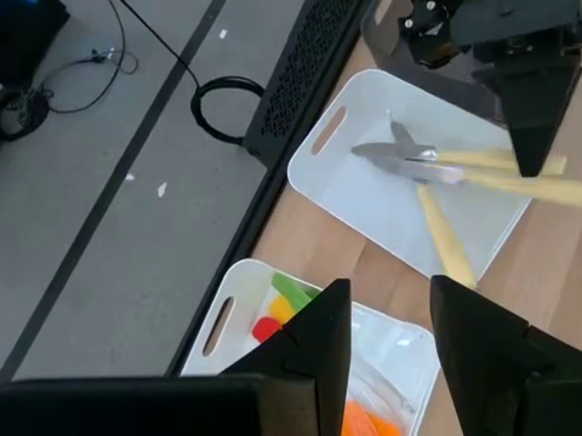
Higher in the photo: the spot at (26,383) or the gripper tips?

The gripper tips

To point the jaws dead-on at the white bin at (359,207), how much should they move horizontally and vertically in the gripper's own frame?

Left 1 millimetre and down 73 millimetres

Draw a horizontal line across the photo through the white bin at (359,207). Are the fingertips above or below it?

Below

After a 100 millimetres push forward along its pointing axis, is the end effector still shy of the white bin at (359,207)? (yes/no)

Yes

